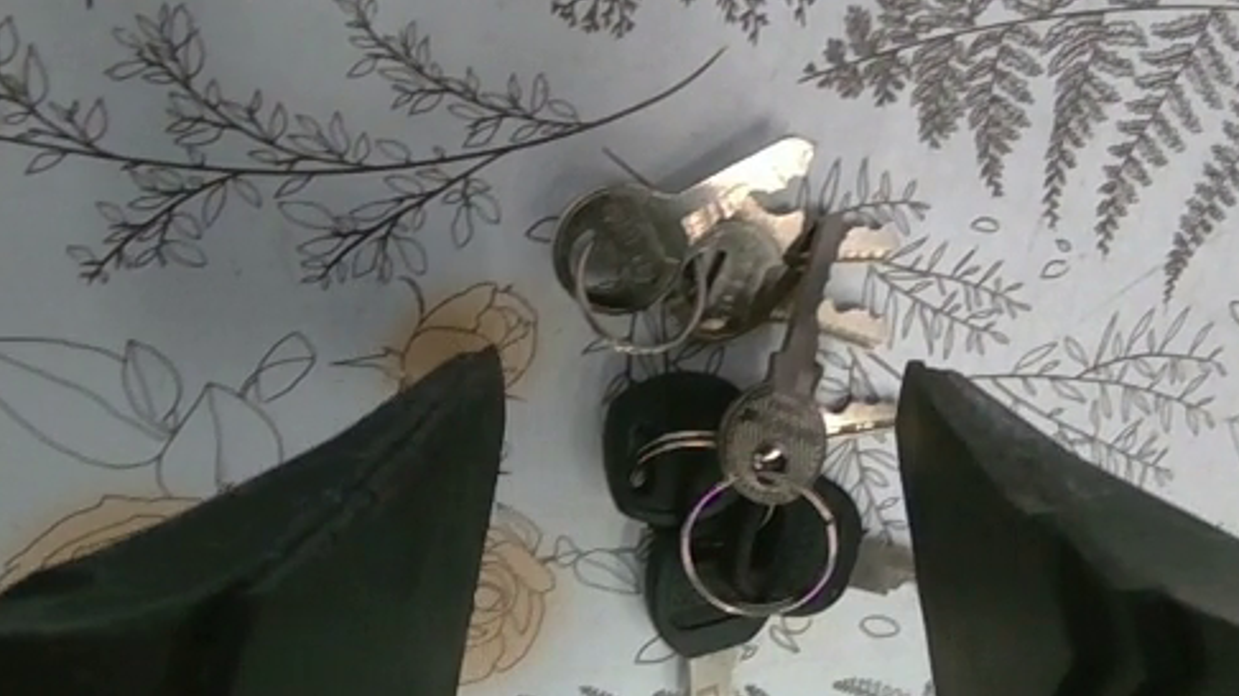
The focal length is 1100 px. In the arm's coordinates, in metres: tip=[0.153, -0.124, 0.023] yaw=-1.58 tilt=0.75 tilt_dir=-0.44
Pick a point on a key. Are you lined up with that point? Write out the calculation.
Key: pixel (776, 439)
Where the gripper would land if lowered vertically: (669, 359)
Gap right in the picture: about 0.013 m
Gap up in the picture: about -0.011 m
Picture right, in the arm's axes = (cos(yaw), sin(yaw)) = (cos(-1.58), sin(-1.58)) = (-0.009, -1.000)
Picture up, in the arm's axes = (-sin(yaw), cos(yaw)) = (1.000, -0.009)
Move = gap right * picture right + gap up * picture up = 0.013 * (-0.009, -1.000) + (-0.011) * (1.000, -0.009) = (-0.011, -0.013) m
Target = tip + move = (0.153, -0.124) + (-0.011, -0.013) = (0.142, -0.137) m
Length of the move = sqrt((-0.011)^2 + (-0.013)^2) = 0.017 m
Lined up (within 0.02 m)? 0.017 < 0.02, so yes
